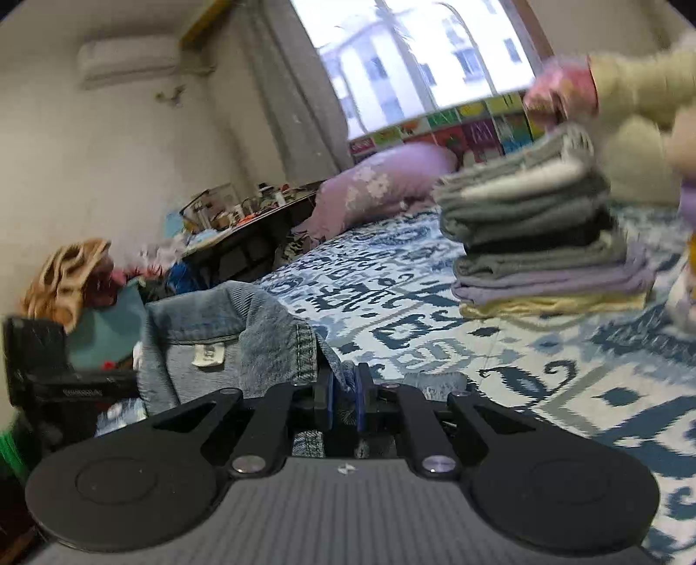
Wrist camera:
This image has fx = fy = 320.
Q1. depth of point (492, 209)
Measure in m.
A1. 0.369 m

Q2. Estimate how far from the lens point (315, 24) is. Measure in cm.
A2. 149.1 cm

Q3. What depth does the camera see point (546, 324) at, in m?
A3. 0.343 m

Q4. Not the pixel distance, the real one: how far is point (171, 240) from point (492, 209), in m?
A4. 1.667 m

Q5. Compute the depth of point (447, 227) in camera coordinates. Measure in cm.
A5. 41.1 cm

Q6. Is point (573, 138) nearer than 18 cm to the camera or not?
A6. nope

